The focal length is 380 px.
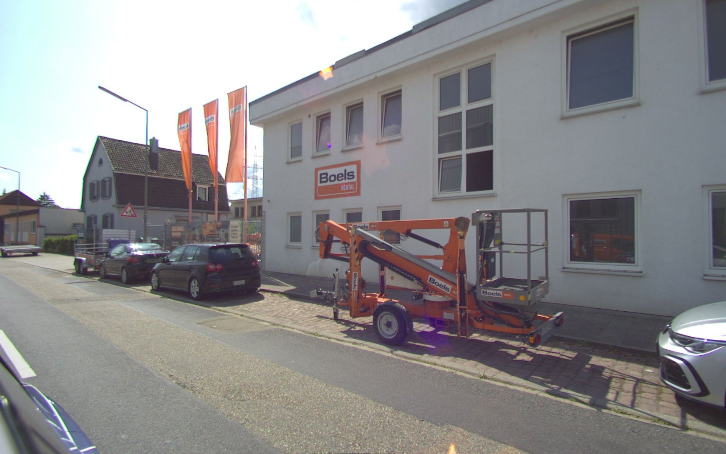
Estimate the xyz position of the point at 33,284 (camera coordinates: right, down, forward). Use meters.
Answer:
(-9.45, 1.67, 11.00)

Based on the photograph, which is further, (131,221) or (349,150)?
(131,221)

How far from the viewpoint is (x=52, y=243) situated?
32719 millimetres

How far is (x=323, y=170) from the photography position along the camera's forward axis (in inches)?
461

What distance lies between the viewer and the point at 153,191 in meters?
34.0

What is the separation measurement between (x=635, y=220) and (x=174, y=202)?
36055mm

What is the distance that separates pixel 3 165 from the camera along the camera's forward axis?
40.7m

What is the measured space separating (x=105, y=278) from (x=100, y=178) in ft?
84.3

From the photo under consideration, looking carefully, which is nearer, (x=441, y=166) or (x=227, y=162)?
(x=441, y=166)

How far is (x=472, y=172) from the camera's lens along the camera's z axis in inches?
452

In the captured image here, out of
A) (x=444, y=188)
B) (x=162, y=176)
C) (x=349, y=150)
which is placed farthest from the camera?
(x=162, y=176)

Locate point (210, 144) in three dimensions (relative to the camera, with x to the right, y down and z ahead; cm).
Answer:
(-711, -384, 1830)

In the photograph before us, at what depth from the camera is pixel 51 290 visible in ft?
32.4

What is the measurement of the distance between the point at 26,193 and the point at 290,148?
2681 inches

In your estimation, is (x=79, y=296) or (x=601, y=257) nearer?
(x=601, y=257)

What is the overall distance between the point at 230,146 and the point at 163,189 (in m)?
21.7

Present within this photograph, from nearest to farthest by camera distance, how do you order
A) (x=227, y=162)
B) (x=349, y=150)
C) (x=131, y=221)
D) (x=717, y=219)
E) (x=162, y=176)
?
(x=717, y=219) → (x=349, y=150) → (x=227, y=162) → (x=131, y=221) → (x=162, y=176)

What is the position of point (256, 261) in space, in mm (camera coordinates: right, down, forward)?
(-2705, 926, 10097)

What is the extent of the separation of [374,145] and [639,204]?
20.1 feet

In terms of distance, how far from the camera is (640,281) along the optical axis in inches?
249

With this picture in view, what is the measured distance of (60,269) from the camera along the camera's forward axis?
16.7 meters

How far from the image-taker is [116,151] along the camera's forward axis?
111 feet

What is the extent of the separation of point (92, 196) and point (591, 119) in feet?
135
